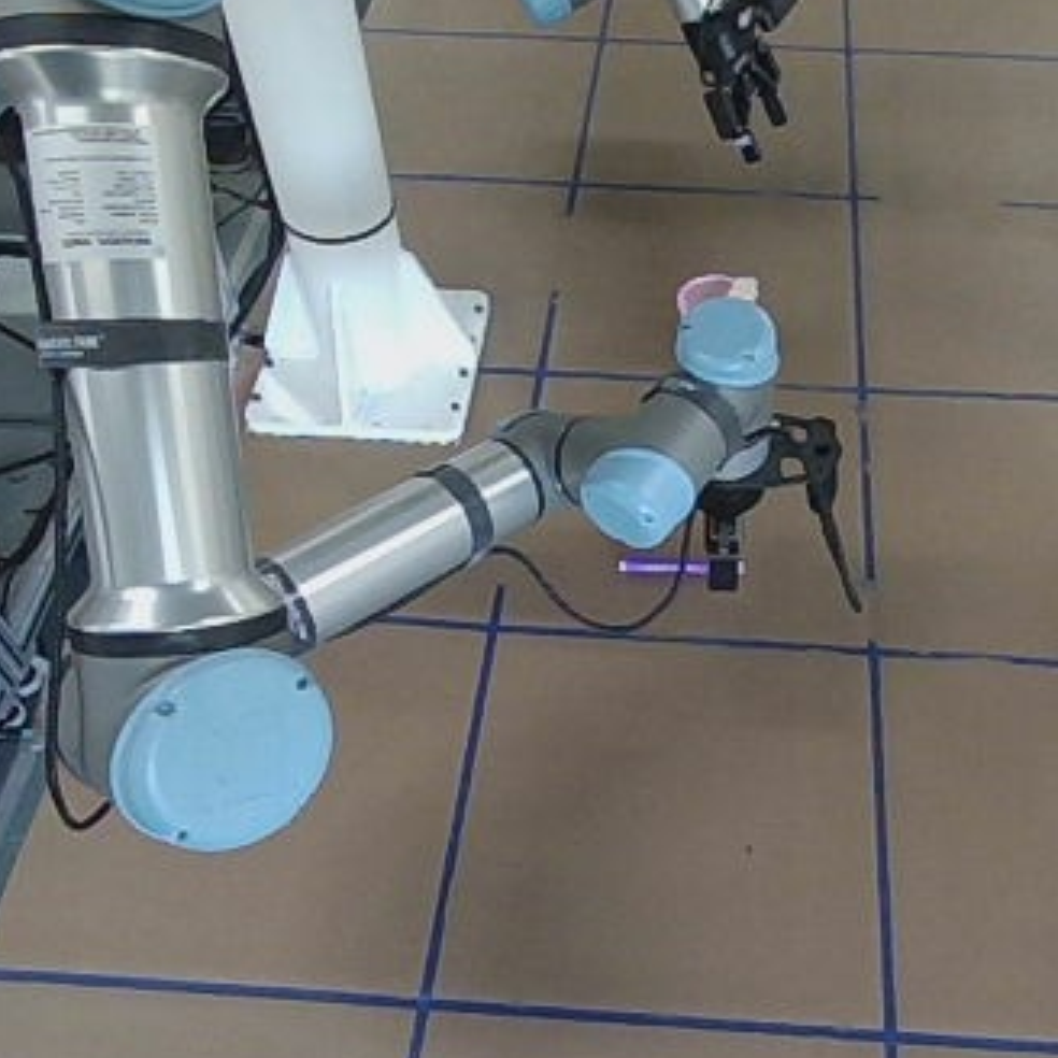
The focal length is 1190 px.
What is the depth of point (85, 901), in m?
1.076
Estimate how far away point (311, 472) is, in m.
1.385
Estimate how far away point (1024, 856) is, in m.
1.103
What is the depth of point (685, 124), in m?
1.792
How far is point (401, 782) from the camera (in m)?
1.150
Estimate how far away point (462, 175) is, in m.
1.722
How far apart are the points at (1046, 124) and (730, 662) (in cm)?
112.9
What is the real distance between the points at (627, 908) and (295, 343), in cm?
83.9
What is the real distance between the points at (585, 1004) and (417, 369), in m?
0.819
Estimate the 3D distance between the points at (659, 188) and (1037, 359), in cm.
59.9
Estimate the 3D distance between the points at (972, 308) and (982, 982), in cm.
92.4
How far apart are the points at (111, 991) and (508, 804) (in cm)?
37.8
